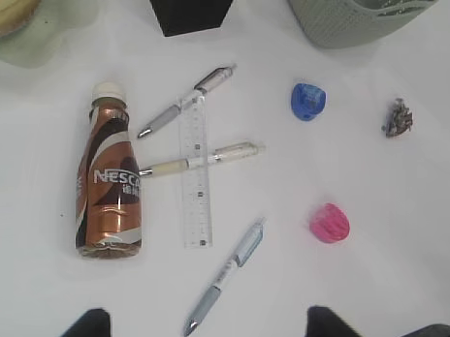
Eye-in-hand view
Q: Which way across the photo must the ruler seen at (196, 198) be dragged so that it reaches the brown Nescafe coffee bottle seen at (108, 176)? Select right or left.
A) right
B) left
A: B
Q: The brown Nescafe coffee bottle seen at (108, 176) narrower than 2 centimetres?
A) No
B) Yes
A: A
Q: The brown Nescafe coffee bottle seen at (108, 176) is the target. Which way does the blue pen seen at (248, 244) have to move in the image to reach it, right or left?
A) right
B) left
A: B
